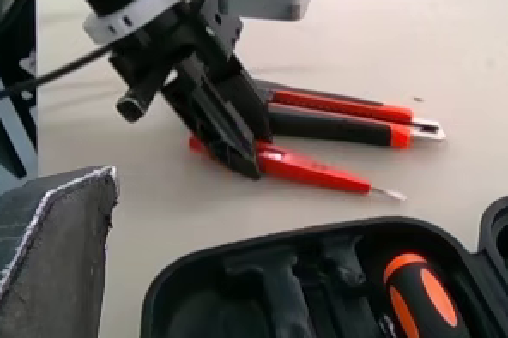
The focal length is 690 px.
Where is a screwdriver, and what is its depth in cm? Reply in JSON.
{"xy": [424, 311], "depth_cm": 27.0}
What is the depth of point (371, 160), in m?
0.387
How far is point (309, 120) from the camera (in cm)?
39.5
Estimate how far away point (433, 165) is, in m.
0.383
